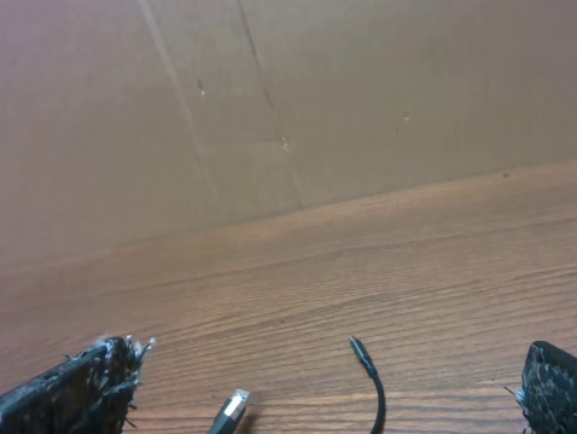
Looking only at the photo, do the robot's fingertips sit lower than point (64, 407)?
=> No.
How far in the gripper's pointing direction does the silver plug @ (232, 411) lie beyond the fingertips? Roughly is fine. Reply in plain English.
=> 0.13 meters ahead.
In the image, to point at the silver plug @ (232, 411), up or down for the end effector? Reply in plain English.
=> Down from the camera's view.
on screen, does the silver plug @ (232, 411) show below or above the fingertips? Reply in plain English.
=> In the photo, the silver plug @ (232, 411) is below the fingertips.
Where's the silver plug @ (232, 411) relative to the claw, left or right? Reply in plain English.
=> Going by the photo, left.
